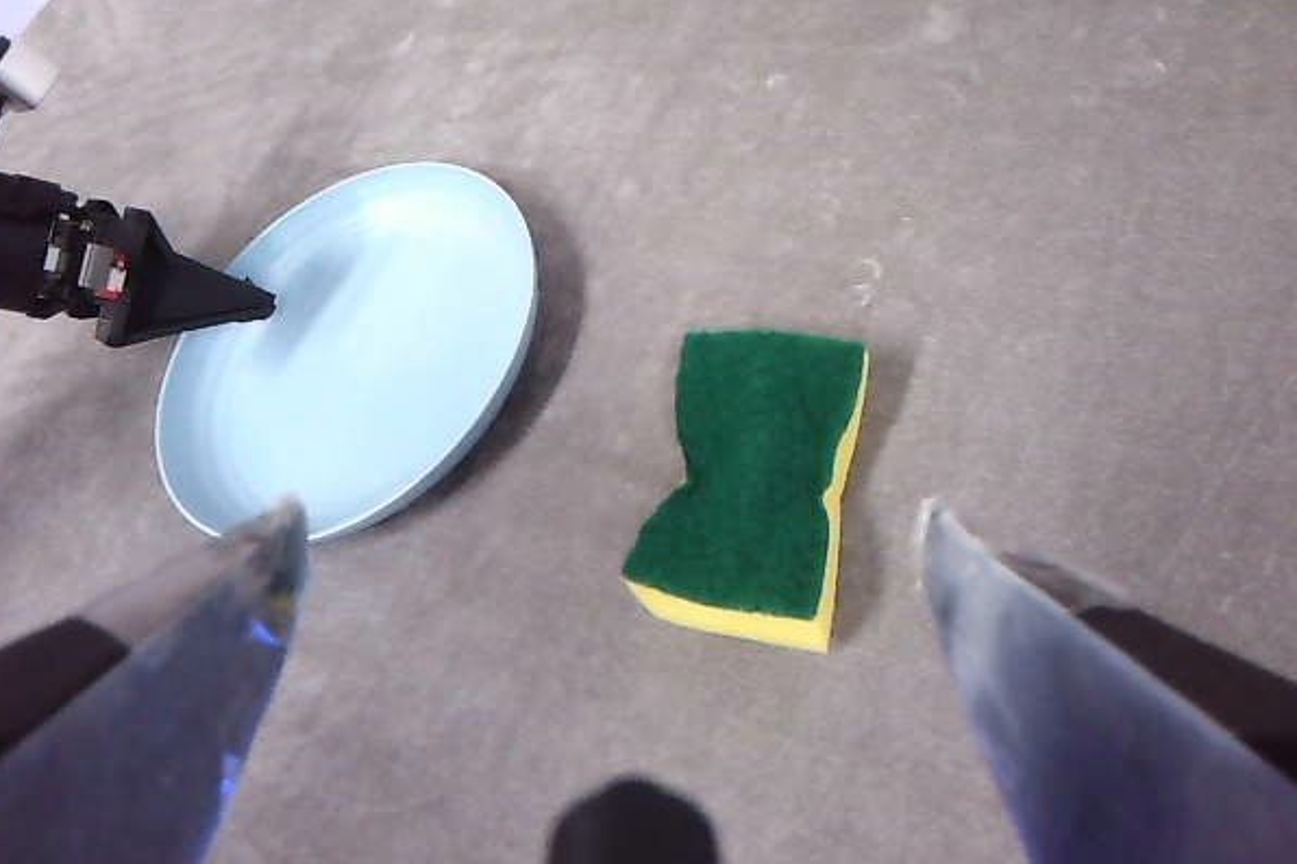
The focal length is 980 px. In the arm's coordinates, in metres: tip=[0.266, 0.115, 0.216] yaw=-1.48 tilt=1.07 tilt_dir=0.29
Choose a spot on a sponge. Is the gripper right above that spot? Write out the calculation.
Sponge: pixel (751, 479)
Where the gripper would land: (857, 841)
Error right in the picture ≈ -0.013 m
Error up in the picture ≈ 0.100 m
Picture right, in the arm's axes = (cos(yaw), sin(yaw)) = (cos(-1.48), sin(-1.48)) = (0.091, -0.996)
Picture up, in the arm's axes = (-sin(yaw), cos(yaw)) = (0.996, 0.091)
Move = error right × picture right + error up × picture up = -0.013 × (0.091, -0.996) + 0.100 × (0.996, 0.091) = (0.098, 0.022) m
New position = tip + move = (0.266, 0.115) + (0.098, 0.022) = (0.364, 0.137) m
Distance to move = √(0.098² + 0.022²) = 0.100 m
Lined up (within 0.02 m)? 0.100 ≥ 0.02, so no
